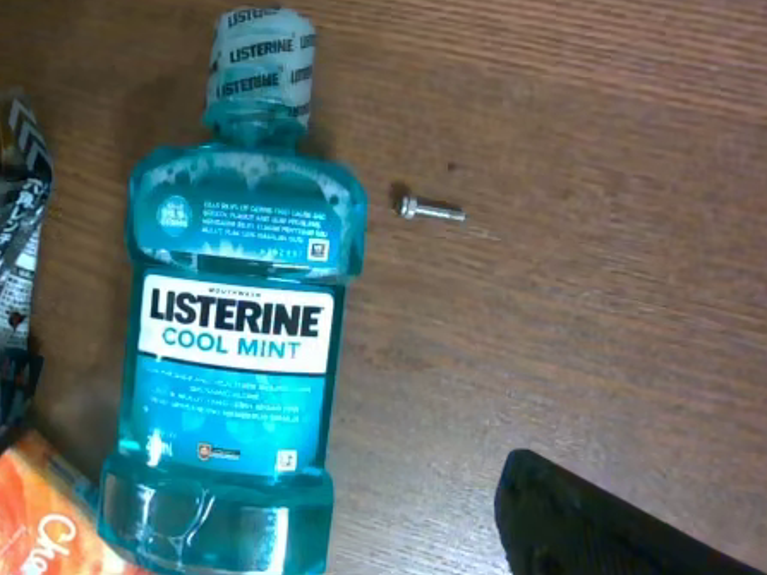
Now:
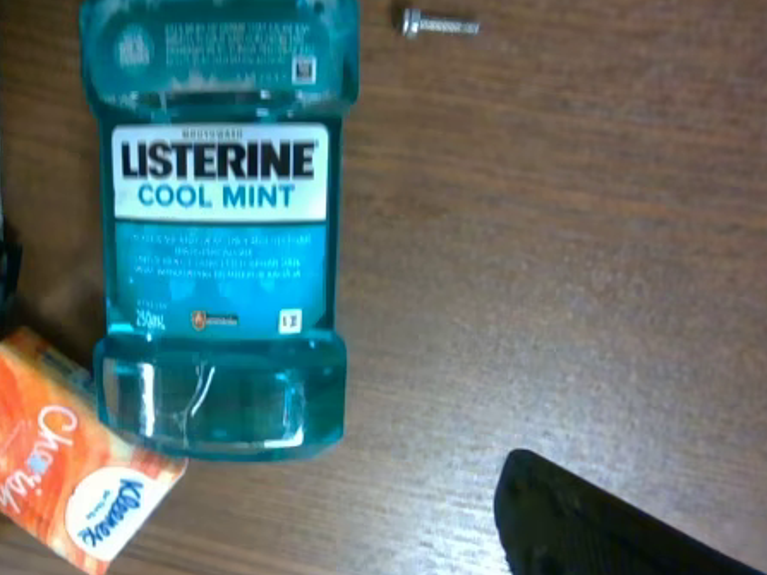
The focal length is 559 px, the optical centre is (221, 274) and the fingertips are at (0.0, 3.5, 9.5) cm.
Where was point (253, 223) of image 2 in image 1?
[261, 371]
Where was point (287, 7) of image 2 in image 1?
[308, 198]
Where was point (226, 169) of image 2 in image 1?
[243, 323]
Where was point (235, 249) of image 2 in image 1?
[244, 392]
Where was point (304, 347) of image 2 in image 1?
[296, 486]
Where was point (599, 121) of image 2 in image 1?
[563, 303]
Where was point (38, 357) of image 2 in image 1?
[45, 465]
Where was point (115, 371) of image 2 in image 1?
[120, 490]
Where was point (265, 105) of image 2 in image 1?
[282, 273]
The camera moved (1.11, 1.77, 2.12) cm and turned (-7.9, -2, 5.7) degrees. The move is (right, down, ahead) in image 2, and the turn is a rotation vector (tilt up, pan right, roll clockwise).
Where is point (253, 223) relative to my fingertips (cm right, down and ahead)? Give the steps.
In image 1: (261, 371)
Lens distortion: small
Without the rotation = (261, 371) rotated by (7.9, 2, -5.7) degrees = (286, 288)
Shift in y = 288 - 223 = 65 px
Pixels from centre = 288 - 274 = 14 px
Depth = (focal length * move down - pixels from centre * move ahead) / shift = (559 * 1.77 - 14 * 2.12) / 65 = (989.43 - 29.68) / 65 = 959.75 / 65 = 14.8 cm
Right of the camera = (x - centre x) * depth / focal length = (253 - 221) * 14.8 / 559 = 0.8 cm
Down from the camera = (y - centre y) * depth / focal length = (223 - 274) * 14.8 / 559 = -1.4 cm
Offset = (right, down, depth) - fingertips = (0.8, -1.4, 14.8) - (0.0, 3.5, 9.5) = (0.8, -4.9, 5.3) cm
If I closed now, would that point be between the fingertips? no
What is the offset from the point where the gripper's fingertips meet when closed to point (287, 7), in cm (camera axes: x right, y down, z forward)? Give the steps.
In image 1: (308, 198)
Lens distortion: small
Without the rotation = (308, 198) rotated by (7.9, 2, -5.7) degrees = (319, 107)
Shift in y = 107 - 7 = 100 px
Pixels from centre = 107 - 274 = -167 px
Depth = (focal length * move down - pixels from centre * move ahead) / shift = (559 * 1.77 - (-167) * 2.12) / 100 = (989.43 - (-354.04)) / 100 = 1343.47 / 100 = 13.4 cm
Right of the camera = (x - centre x) * depth / focal length = (287 - 221) * 13.4 / 559 = 1.6 cm
Down from the camera = (y - centre y) * depth / focal length = (7 - 274) * 13.4 / 559 = -6.4 cm
Offset = (right, down, depth) - fingertips = (1.6, -6.4, 13.4) - (0.0, 3.5, 9.5) = (1.6, -9.9, 3.9) cm
If I closed now, would that point be between the fingertips? no
